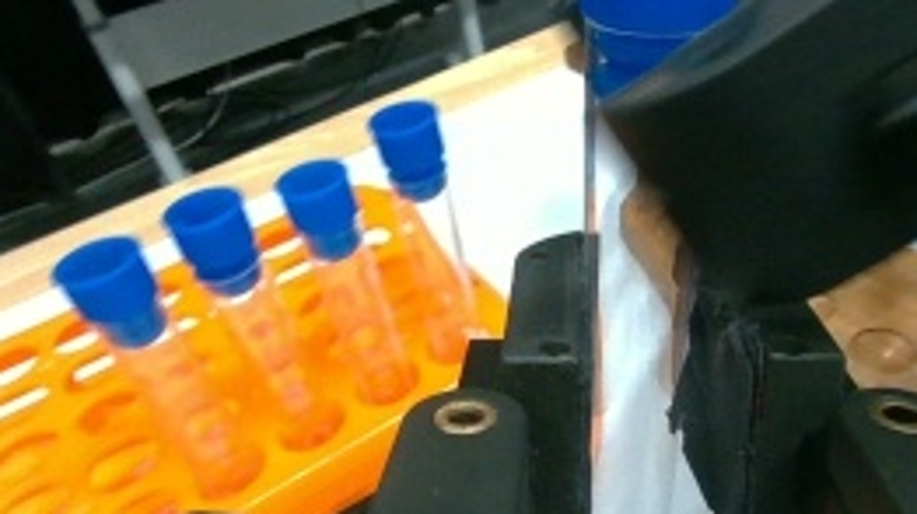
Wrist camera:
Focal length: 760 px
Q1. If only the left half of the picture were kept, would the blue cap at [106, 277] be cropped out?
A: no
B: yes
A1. A

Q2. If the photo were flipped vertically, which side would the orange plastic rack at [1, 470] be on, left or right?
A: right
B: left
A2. B

